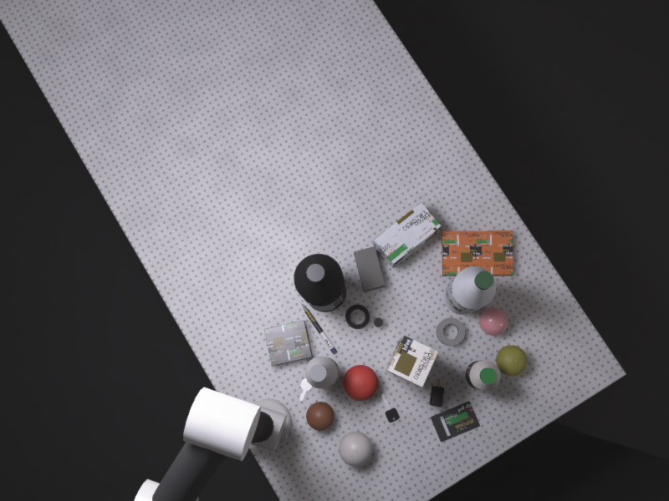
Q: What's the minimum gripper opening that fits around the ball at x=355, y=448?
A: Approx. 0.06 meters
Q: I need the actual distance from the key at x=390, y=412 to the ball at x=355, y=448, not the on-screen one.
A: Approx. 0.12 meters
